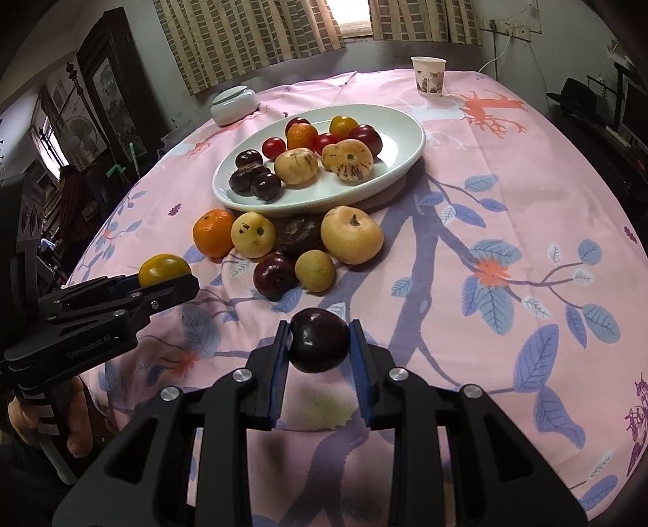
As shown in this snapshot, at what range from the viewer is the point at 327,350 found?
0.11 meters

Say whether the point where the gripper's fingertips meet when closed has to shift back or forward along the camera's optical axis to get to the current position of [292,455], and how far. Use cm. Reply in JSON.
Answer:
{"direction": "back", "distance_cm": 3.3}

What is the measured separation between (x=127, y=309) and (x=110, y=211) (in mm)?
2056

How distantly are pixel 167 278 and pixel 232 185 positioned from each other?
155 mm

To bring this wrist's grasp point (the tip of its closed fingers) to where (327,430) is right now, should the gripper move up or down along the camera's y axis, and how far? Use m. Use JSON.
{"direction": "down", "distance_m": 0.051}

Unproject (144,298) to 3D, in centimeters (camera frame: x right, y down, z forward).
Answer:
(-10.3, 1.9, 11.9)

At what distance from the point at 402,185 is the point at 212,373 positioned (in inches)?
9.13

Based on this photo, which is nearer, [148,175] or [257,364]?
[257,364]

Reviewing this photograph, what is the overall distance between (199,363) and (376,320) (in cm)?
12.9

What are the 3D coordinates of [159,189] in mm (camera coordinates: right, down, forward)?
(-324, -154, 410)

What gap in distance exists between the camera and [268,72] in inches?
39.67

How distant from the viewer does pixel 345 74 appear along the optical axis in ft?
1.96

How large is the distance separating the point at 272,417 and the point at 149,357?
0.558 ft

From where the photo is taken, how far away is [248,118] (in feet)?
1.73

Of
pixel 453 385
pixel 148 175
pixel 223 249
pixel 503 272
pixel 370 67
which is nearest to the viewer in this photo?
pixel 453 385

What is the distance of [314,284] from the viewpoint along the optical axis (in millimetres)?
169

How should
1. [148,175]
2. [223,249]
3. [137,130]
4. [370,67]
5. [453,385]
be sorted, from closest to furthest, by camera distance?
[453,385], [223,249], [148,175], [370,67], [137,130]

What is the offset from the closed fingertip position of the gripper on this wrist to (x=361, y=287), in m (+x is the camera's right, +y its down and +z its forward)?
(0.028, -0.021, 0.042)

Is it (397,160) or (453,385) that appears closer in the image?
(453,385)

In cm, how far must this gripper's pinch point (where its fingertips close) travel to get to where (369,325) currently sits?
3.8

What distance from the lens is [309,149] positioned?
24.6 cm

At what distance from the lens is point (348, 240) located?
16.6 centimetres

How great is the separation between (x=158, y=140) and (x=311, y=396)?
6.348ft

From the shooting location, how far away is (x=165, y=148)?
101.3cm

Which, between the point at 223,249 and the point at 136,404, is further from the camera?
the point at 223,249

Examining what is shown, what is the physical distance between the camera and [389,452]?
9.4cm

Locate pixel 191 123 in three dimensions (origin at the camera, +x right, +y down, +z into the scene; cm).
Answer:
(-67.3, -73.9, 102.2)
